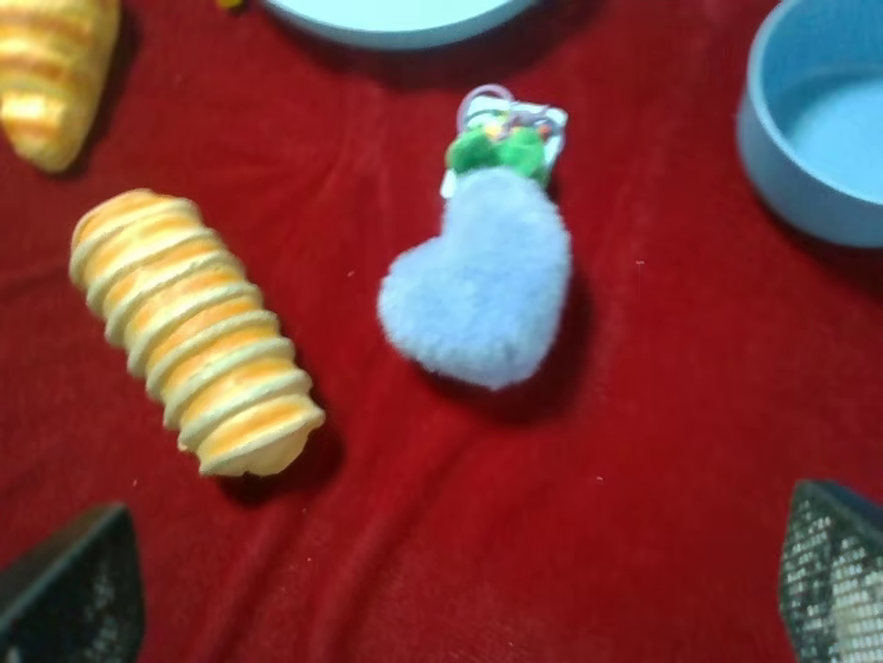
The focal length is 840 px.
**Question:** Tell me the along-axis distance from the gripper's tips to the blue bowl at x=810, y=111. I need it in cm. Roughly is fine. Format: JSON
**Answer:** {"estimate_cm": 31}

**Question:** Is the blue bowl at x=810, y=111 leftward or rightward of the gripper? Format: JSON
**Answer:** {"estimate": "right"}

